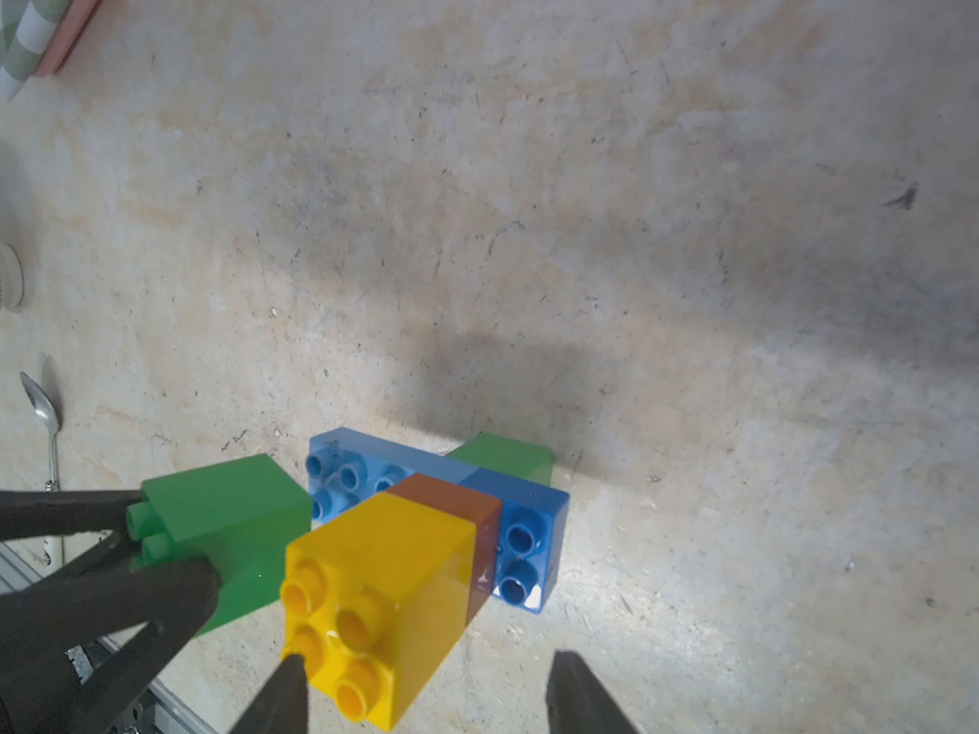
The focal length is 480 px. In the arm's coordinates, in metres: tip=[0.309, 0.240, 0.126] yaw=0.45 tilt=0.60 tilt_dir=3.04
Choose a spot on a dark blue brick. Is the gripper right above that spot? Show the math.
Dark blue brick: pixel (522, 529)
Going straight down, the gripper lands at: (533, 543)
Error right in the image ≈ -0.004 m
Error up in the image ≈ 0.003 m
Image right, in the arm's axes = (cos(yaw), sin(yaw)) = (cos(0.45), sin(0.45)) = (0.900, 0.435)
Image up, in the arm's axes = (-sin(yaw), cos(yaw)) = (-0.435, 0.900)
Move = error right × image right + error up × image up = -0.004 × (0.900, 0.435) + 0.003 × (-0.435, 0.900) = (-0.005, 0.001) m
Target = tip + move = (0.309, 0.240) + (-0.005, 0.001) = (0.304, 0.241) m
Distance to move = √((-0.005)² + 0.001²) = 0.005 m
Lined up (within 0.02 m)? 0.005 < 0.02, so yes
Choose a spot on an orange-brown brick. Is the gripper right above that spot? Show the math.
Orange-brown brick: pixel (463, 501)
Going straight down, the gripper lands at: (533, 543)
Error right in the image ≈ -0.017 m
Error up in the image ≈ 0.014 m
Image right, in the arm's axes = (cos(yaw), sin(yaw)) = (cos(0.45), sin(0.45)) = (0.900, 0.435)
Image up, in the arm's axes = (-sin(yaw), cos(yaw)) = (-0.435, 0.900)
Move = error right × image right + error up × image up = -0.017 × (0.900, 0.435) + 0.014 × (-0.435, 0.900) = (-0.021, 0.005) m
Target = tip + move = (0.309, 0.240) + (-0.021, 0.005) = (0.288, 0.245) m
Distance to move = √((-0.021)² + 0.005²) = 0.022 m
Lined up (within 0.02 m)? 0.022 ≥ 0.02, so no
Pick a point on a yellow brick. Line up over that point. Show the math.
Yellow brick: pixel (389, 551)
Going straight down, the gripper lands at: (533, 543)
Error right in the image ≈ -0.020 m
Error up in the image ≈ 0.012 m
Image right, in the arm's axes = (cos(yaw), sin(yaw)) = (cos(0.45), sin(0.45)) = (0.900, 0.435)
Image up, in the arm's axes = (-sin(yaw), cos(yaw)) = (-0.435, 0.900)
Move = error right × image right + error up × image up = -0.020 × (0.900, 0.435) + 0.012 × (-0.435, 0.900) = (-0.023, 0.002) m
Target = tip + move = (0.309, 0.240) + (-0.023, 0.002) = (0.286, 0.242) m
Distance to move = √((-0.023)² + 0.002²) = 0.023 m
Lined up to begin with (within 0.02 m)? 0.023 ≥ 0.02, so no
